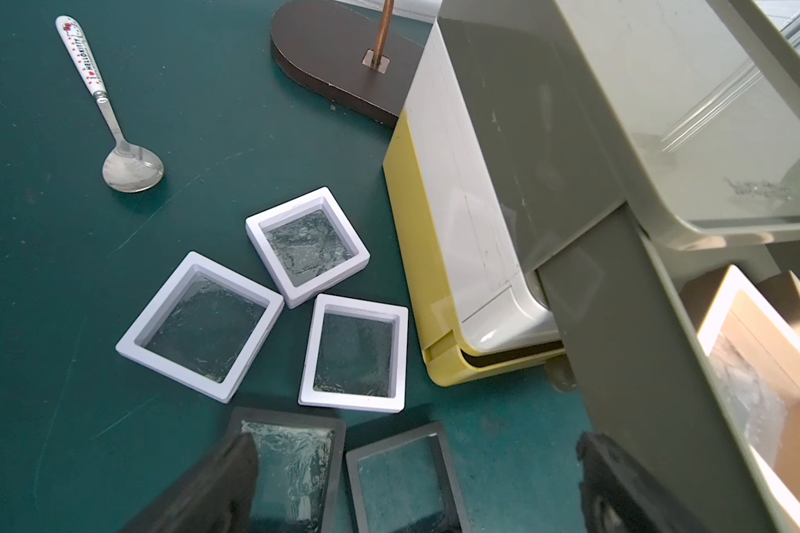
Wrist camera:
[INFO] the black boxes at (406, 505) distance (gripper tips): 6.9 in
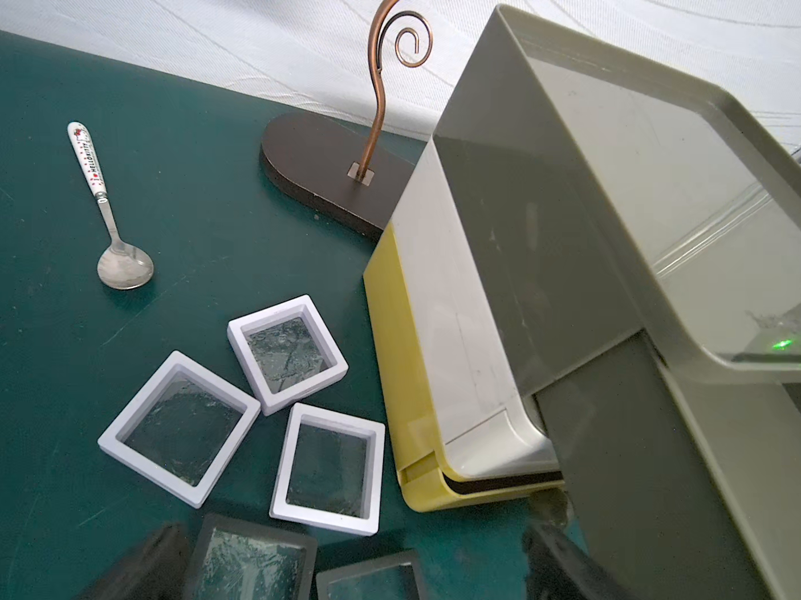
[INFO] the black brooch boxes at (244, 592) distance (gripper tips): 6.5 in
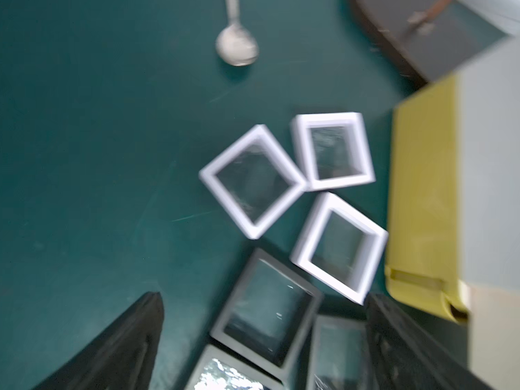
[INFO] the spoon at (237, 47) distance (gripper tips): 8.4 in
